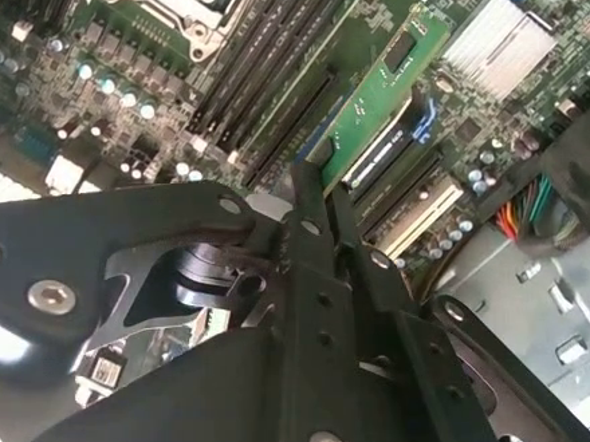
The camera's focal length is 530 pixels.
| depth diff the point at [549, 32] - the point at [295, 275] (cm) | 17.9 |
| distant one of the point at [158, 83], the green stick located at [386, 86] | point at [158, 83] |
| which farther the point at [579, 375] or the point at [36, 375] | point at [579, 375] |
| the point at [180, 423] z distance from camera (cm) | 6.9 |
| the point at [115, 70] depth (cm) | 30.7 |
